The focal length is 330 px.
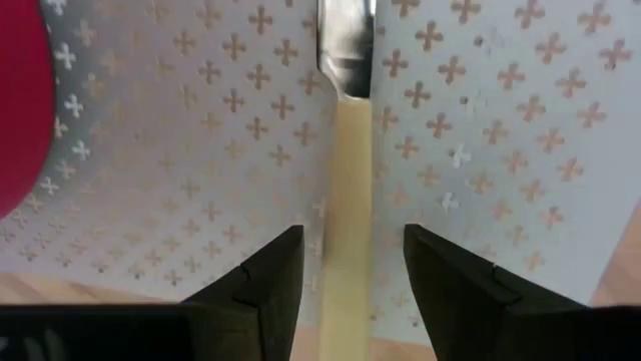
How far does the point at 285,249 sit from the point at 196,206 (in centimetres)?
5.0

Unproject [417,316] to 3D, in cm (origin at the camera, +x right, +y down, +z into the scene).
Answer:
(3.6, 5.1, 12.2)

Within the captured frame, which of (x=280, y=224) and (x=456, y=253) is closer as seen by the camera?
(x=456, y=253)

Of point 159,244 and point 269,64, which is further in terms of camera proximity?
point 159,244

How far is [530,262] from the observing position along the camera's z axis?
0.108 meters

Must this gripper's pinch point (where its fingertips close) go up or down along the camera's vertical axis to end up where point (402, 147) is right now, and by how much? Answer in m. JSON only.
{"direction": "up", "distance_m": 0.029}

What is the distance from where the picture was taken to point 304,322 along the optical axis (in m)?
0.127

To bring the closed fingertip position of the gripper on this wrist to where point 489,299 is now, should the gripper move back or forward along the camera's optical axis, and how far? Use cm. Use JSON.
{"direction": "back", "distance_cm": 4.9}

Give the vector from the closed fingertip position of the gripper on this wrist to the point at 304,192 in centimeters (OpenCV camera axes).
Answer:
(-1.6, -1.5, 0.1)

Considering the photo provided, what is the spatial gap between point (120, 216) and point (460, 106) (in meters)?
0.125

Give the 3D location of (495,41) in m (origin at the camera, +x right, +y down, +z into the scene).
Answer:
(0.047, -0.038, 0.087)

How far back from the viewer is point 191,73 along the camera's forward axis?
0.329ft

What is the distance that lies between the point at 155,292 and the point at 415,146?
118mm

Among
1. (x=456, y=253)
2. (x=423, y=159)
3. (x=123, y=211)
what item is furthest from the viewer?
(x=123, y=211)

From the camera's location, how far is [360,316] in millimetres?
110

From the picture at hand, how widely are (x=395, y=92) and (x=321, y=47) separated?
0.97 inches

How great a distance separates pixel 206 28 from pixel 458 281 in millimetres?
96

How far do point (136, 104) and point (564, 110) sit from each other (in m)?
0.131

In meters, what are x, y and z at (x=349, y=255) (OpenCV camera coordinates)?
(0.009, 0.024, 0.104)

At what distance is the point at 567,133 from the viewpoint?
0.092m

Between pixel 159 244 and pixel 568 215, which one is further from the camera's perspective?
pixel 159 244

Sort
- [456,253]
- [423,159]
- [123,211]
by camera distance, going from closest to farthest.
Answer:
[456,253] → [423,159] → [123,211]

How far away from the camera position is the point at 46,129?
10.3 cm

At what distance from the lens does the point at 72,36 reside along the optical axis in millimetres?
100

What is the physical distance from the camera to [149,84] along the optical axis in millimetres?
103

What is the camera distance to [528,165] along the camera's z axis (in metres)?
0.096

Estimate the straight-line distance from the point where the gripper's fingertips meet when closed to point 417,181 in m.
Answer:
0.028
